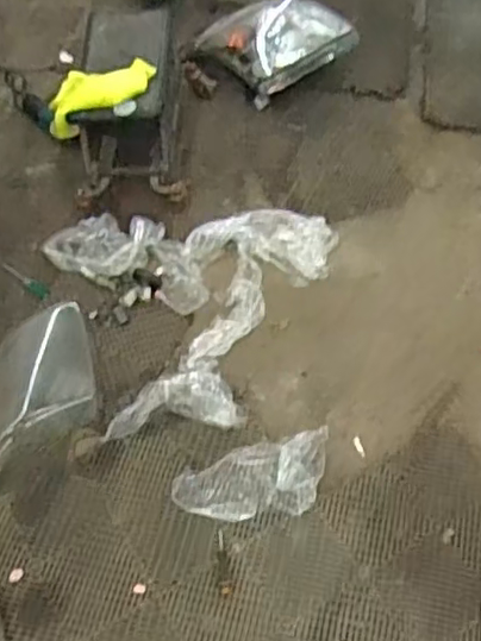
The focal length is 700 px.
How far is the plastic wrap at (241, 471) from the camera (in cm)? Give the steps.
Edges: (171, 499), (326, 463)
Physical span ≈ 37.3 cm
Span in pixels = √((326 - 171)² + (499 - 463)²) = 159 px
Depth = focal length × physical span / span in pixels = 700 × 37.3 / 159 = 164.2 cm
